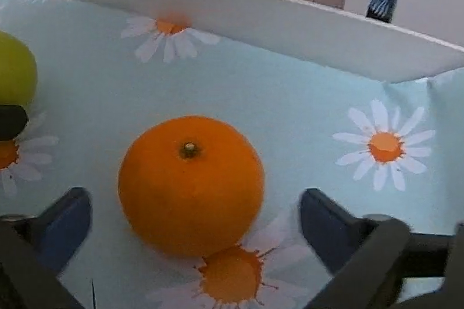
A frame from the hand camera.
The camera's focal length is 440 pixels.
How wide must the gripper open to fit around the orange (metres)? 0.056 metres
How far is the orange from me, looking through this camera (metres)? 0.152 metres
